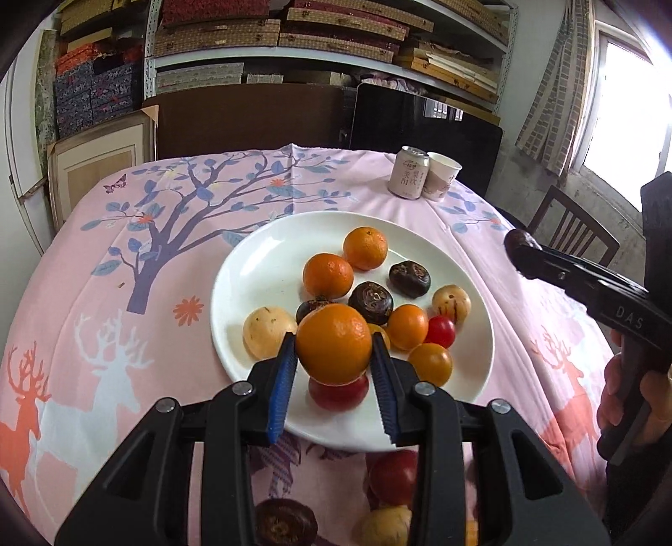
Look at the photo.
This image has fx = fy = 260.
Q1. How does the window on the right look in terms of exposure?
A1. Overexposed, bright white

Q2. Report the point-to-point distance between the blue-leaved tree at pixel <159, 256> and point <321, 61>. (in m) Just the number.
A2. 1.16

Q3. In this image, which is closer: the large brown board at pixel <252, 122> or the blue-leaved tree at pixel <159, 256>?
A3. blue-leaved tree

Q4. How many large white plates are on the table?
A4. There is one large white plate on the table.

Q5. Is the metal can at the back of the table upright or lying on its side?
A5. Upright

